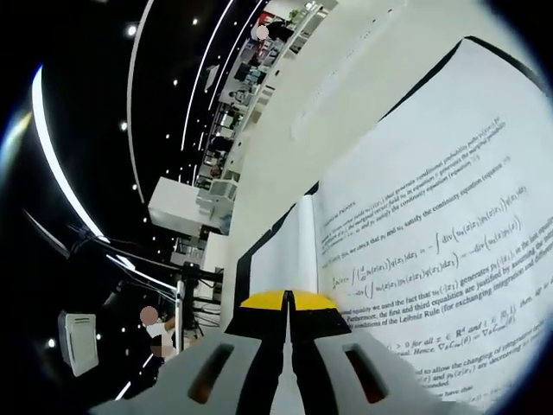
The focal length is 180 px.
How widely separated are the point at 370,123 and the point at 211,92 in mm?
6252

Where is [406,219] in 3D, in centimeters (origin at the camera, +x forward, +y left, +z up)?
(6.8, -5.4, -0.3)

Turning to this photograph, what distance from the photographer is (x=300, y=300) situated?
92 millimetres

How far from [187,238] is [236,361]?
5263 millimetres

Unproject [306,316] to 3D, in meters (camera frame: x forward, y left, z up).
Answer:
(0.074, -0.010, -0.049)

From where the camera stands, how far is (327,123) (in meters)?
0.18

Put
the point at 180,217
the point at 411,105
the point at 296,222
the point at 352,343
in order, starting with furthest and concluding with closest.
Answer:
1. the point at 180,217
2. the point at 296,222
3. the point at 411,105
4. the point at 352,343

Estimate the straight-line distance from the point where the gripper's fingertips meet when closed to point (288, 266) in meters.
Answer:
0.04

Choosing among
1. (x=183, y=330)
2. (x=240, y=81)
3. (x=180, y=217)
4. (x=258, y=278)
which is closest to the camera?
(x=258, y=278)

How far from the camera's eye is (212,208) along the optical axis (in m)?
3.65

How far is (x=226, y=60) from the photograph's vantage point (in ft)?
13.45

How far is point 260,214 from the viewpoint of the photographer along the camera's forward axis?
0.32 metres

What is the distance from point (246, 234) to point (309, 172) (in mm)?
230

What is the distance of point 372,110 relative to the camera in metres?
0.12

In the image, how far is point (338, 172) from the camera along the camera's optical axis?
12.2cm

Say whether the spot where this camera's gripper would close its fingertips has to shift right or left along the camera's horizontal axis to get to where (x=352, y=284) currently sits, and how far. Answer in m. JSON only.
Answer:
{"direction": "right", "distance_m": 0.031}

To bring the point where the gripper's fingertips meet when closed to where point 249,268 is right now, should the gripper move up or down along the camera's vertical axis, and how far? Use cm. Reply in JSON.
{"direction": "down", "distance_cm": 3.6}

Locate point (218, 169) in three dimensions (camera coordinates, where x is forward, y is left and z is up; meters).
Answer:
(4.450, 1.717, 1.103)

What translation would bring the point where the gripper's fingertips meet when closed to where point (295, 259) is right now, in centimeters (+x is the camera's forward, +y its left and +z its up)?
(2.6, -0.5, 2.0)

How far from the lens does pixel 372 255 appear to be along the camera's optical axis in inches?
3.10

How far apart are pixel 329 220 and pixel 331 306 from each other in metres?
0.06

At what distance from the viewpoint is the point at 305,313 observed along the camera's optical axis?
7.7 centimetres

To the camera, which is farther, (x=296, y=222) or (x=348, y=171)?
(x=296, y=222)

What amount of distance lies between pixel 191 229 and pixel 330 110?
461.6 cm

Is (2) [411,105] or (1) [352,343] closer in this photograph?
(1) [352,343]

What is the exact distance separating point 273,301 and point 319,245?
50 millimetres
